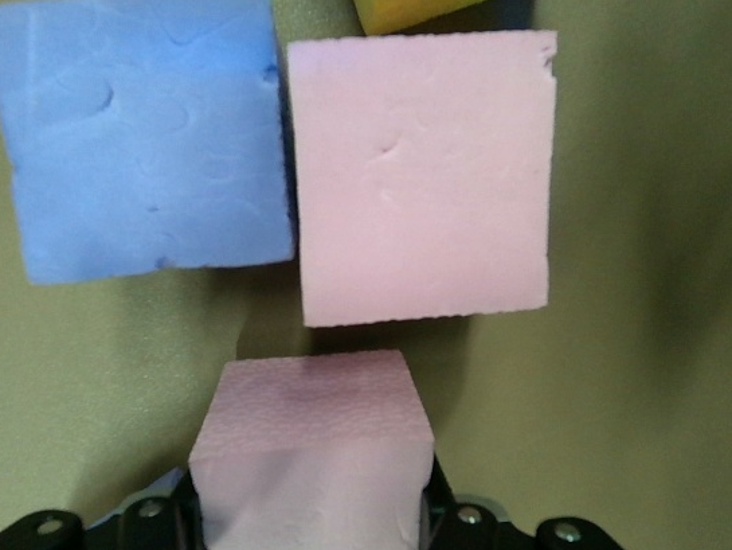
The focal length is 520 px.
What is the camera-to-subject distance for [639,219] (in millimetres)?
191

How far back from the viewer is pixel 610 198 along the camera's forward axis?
188 millimetres

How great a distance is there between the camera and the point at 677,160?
0.19 metres

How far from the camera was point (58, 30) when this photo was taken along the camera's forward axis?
0.11 m

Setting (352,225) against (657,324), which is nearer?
(352,225)

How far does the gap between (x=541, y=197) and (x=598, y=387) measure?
11.2 cm

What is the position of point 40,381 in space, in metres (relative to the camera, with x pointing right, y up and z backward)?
(-0.112, -0.037, -0.175)

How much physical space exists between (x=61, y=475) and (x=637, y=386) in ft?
0.71

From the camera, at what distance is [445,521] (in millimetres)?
112

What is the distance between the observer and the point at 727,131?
0.19 meters

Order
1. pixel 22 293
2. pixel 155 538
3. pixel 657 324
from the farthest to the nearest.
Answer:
pixel 657 324 > pixel 22 293 > pixel 155 538

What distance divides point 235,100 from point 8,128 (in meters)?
0.05

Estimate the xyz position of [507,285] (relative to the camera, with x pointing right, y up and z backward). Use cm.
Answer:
(3.3, -0.3, -12.4)

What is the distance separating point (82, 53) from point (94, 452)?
0.452 ft

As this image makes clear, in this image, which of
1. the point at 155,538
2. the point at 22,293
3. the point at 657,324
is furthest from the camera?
the point at 657,324

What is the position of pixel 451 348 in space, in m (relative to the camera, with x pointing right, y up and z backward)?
(0.031, -0.027, -0.191)

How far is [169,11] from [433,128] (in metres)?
0.06

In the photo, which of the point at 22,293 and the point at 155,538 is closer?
the point at 155,538

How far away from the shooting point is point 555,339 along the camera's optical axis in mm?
195

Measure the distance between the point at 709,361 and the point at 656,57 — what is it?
116 mm

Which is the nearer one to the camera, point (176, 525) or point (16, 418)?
point (176, 525)

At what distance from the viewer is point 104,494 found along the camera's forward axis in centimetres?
18.4

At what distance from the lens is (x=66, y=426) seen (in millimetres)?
179
